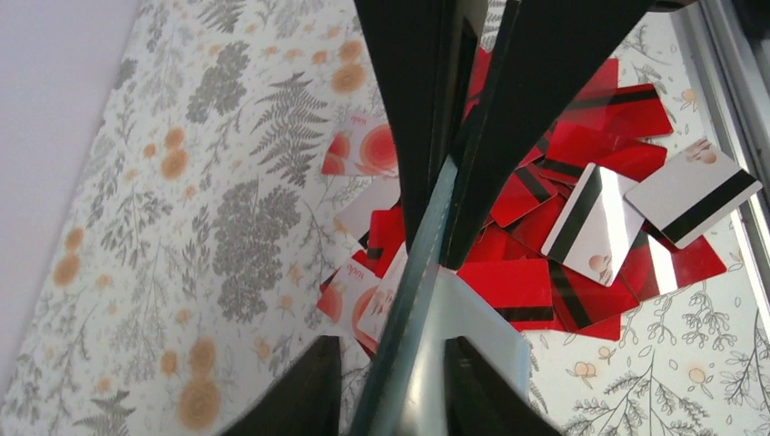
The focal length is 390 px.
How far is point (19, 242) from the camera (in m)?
0.460
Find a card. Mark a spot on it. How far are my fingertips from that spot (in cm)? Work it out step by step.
Where the fingertips would meet: at (394, 359), depth ≈ 9.5 cm
Card: at (694, 191), depth ≈ 29.3 cm
Forward = object depth - fingertip depth = 29.3 - 9.5 = 19.8 cm
Right of the fingertips ≈ 23.0 cm
Down from the fingertips ≈ -5.4 cm
Total distance = √(forward² + right² + down²) = √(19.8² + 23.0² + (-5.4)²) = 30.8 cm
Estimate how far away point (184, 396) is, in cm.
36.4
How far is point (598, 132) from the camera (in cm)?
32.6
